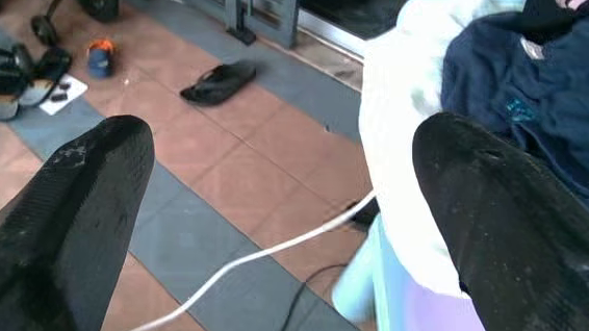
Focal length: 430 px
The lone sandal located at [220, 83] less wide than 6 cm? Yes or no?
No.

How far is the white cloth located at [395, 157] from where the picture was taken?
~31.3 cm.

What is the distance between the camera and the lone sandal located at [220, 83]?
~118.3 cm.

